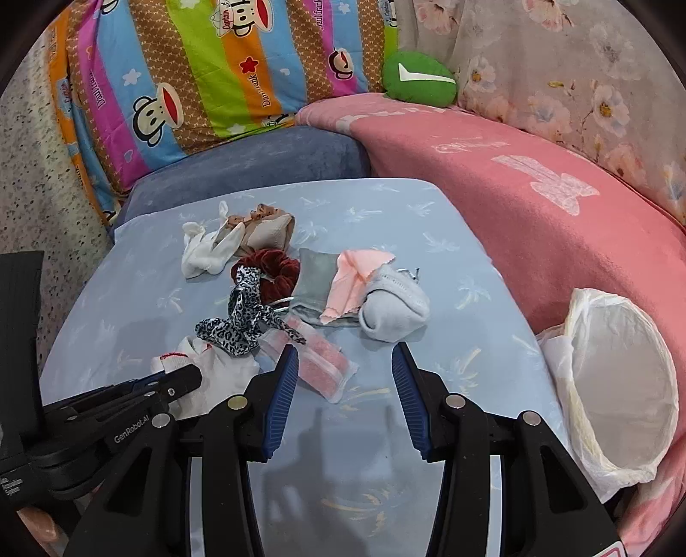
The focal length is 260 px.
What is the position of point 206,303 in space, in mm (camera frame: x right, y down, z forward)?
(-154, 17, 266)

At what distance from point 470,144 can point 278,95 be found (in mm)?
722

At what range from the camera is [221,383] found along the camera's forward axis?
195mm

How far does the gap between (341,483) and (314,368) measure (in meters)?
0.087

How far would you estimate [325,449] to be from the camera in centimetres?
16.2

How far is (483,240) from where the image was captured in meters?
0.442

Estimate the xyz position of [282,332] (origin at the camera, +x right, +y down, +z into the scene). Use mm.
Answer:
(-50, 35, 206)

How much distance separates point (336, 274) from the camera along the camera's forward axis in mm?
267

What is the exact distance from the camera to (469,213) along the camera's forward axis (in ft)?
1.470

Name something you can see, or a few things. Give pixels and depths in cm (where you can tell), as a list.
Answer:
- pale blue sheet [429,223]: 34.6 cm
- pink blanket [513,193]: 35.3 cm
- white-lined basket [617,385]

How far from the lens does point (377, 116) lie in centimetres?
68.7

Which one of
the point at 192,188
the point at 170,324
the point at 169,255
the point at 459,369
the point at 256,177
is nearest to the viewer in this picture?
the point at 459,369

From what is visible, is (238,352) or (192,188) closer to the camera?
(238,352)

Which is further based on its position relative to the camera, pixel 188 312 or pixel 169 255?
pixel 169 255

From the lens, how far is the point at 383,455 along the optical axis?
0.157m

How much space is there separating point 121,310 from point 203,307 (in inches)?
5.91

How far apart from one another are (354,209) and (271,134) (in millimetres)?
702

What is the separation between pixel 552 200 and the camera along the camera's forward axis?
0.320 metres
